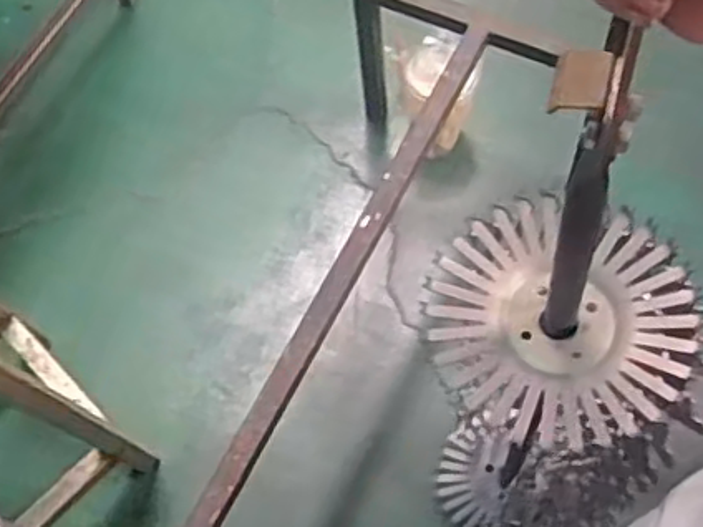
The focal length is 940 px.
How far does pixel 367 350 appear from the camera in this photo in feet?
4.767

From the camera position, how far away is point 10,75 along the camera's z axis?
170.2cm

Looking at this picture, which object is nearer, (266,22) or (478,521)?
(478,521)

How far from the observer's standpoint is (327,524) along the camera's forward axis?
1368 millimetres

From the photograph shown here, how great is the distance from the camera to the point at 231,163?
1581 mm

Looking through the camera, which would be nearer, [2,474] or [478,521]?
[478,521]

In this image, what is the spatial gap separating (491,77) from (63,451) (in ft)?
3.050

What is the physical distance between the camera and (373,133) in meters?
1.653

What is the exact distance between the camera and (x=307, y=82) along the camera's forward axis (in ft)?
5.846

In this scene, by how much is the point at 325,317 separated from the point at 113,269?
0.573 meters

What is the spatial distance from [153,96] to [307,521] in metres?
0.838

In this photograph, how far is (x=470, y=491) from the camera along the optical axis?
4.260ft

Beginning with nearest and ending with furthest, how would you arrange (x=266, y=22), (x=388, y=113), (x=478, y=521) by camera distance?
1. (x=478, y=521)
2. (x=388, y=113)
3. (x=266, y=22)

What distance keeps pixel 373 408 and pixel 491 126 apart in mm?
520

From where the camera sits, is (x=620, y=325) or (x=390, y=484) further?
(x=390, y=484)

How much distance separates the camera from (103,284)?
5.130ft

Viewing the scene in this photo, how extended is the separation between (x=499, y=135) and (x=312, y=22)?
467 mm

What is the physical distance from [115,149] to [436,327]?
112.4cm

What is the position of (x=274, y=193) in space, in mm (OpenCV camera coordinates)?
(-131, -119, 1588)

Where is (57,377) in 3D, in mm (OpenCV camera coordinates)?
(-424, 164, 1353)

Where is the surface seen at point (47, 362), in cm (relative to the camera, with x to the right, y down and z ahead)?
(-44.1, 14.3, 135.9)

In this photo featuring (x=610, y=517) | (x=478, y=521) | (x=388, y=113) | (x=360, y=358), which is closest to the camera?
(x=610, y=517)

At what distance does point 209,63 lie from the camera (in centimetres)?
177.6
